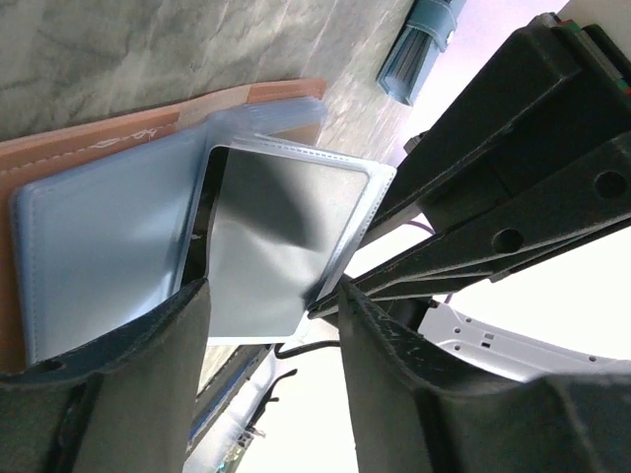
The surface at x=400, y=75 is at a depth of 12 inches.
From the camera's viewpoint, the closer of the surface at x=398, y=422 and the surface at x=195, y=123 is the surface at x=398, y=422.
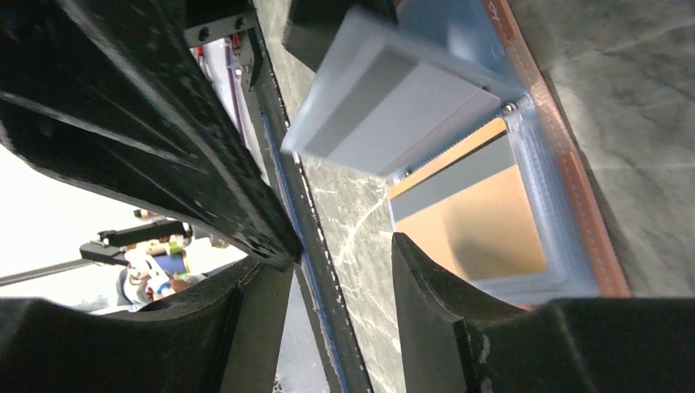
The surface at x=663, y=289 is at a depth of 4 inches.
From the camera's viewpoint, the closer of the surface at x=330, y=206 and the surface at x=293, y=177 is the surface at x=330, y=206.
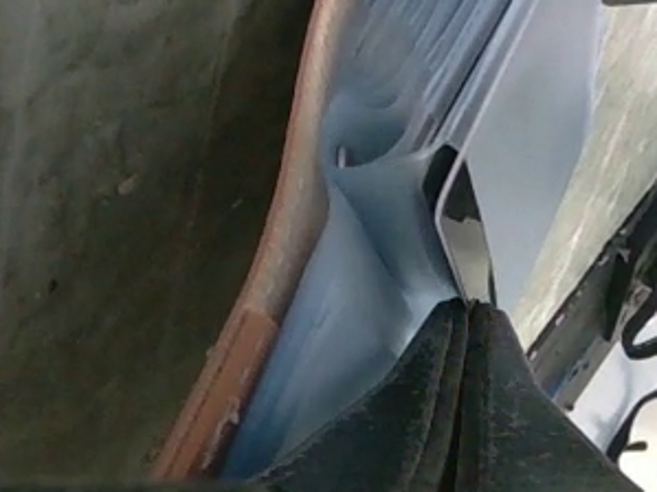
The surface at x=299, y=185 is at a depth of 4 inches.
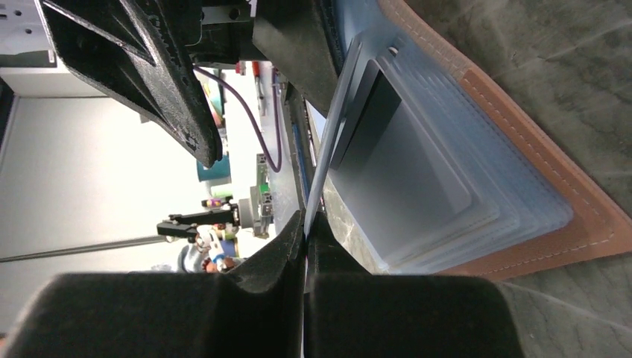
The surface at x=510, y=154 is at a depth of 4 inches.
